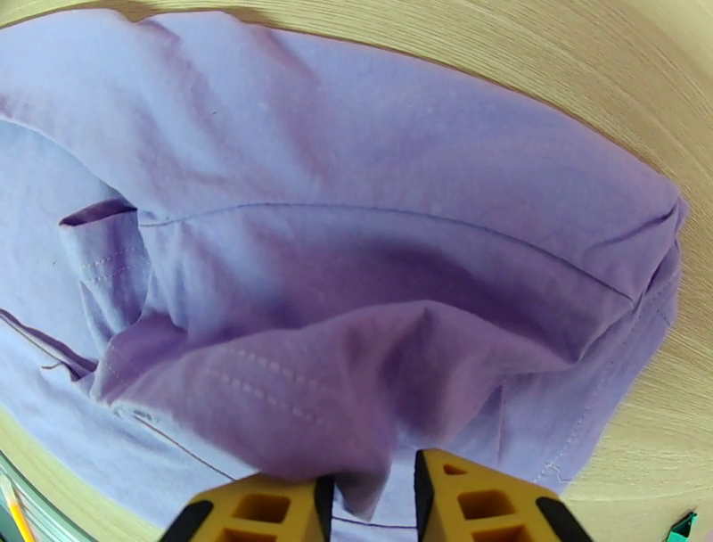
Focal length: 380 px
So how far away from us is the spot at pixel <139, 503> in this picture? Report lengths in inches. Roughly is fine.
6 inches
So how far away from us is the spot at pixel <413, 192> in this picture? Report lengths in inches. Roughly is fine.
4 inches
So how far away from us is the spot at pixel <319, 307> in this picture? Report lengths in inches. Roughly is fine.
5 inches
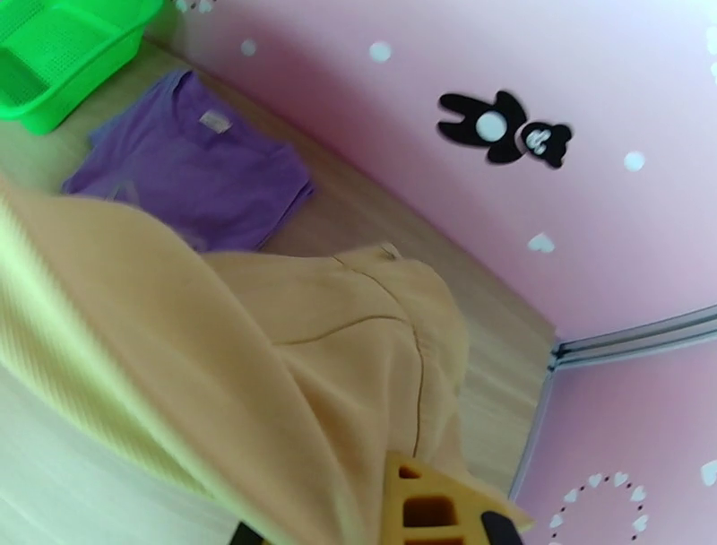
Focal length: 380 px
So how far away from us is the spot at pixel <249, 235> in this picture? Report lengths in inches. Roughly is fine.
15 inches
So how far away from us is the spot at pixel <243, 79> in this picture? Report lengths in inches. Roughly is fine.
16 inches
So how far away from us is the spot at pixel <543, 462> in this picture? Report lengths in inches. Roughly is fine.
20 inches
